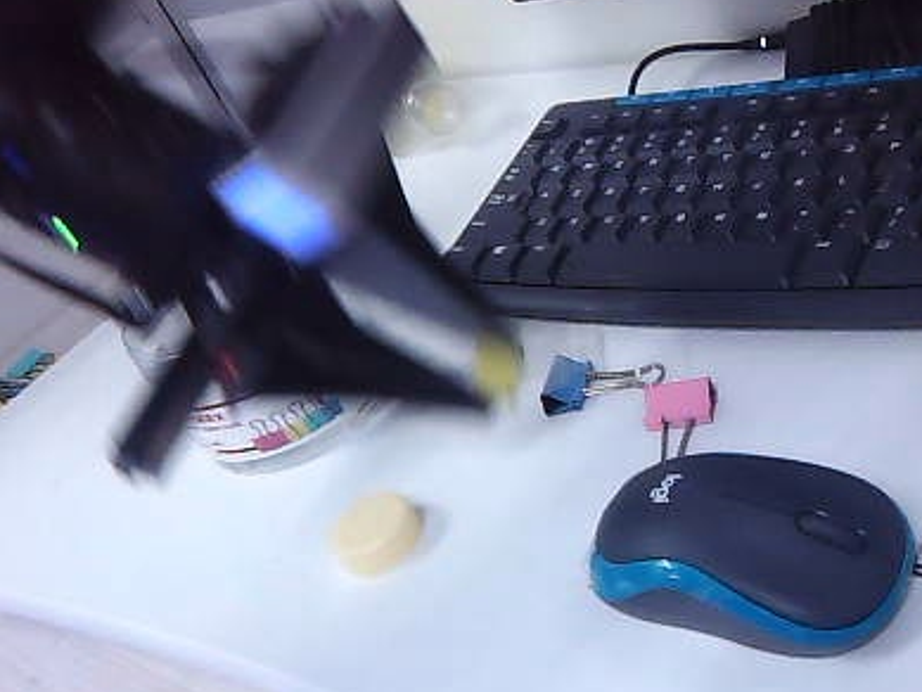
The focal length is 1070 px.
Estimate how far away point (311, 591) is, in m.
0.404
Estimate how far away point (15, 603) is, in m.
0.479
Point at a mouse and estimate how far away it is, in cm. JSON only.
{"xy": [764, 553], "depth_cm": 29.6}
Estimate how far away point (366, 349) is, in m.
0.346
